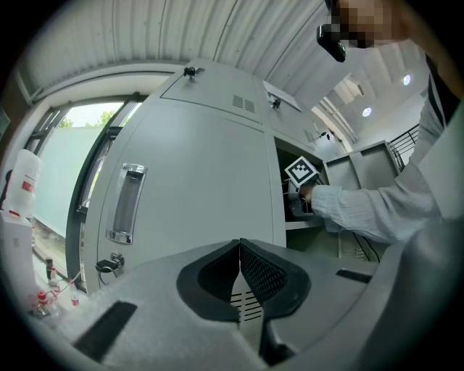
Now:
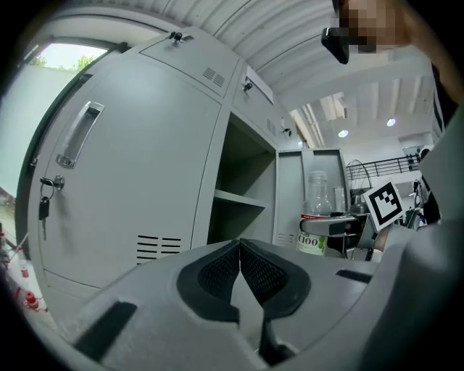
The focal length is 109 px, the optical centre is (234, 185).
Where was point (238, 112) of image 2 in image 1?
[279, 134]
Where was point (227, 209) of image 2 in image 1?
hidden
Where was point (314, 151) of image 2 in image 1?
[361, 152]
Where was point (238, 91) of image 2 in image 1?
[270, 111]
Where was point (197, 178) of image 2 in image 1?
[268, 221]
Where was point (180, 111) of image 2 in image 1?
[231, 152]
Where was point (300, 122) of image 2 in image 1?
[322, 115]
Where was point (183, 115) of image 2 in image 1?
[235, 155]
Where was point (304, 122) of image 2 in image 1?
[325, 113]
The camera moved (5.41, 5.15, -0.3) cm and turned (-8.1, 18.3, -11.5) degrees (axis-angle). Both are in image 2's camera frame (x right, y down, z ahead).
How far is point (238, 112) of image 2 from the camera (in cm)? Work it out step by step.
Same point in image 1: (279, 134)
Lens distortion: too large to triangulate
Estimated depth ≈ 29.0 cm
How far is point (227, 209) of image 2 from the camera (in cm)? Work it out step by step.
Same point in image 1: hidden, so can't triangulate
Estimated depth ≈ 57.2 cm
